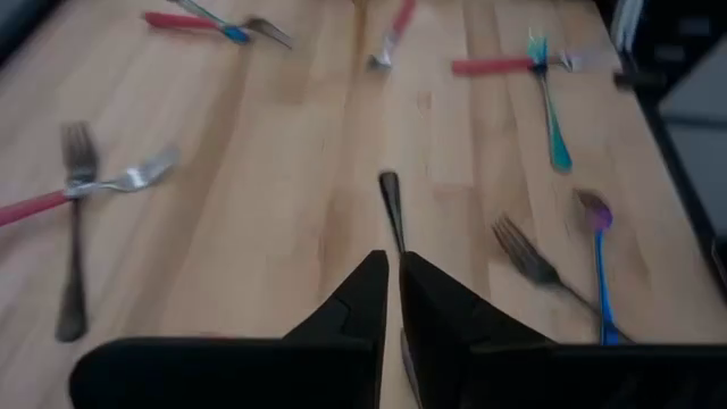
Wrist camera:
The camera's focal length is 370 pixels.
To reach the iridescent teal utensil @ (561,160), the hand has to go right.
The distance between the camera and the iridescent teal utensil @ (561,160) comes out to 371 millimetres.
Distance from the claw tips to the dark fork @ (76,143) is estimated at 395 millimetres.
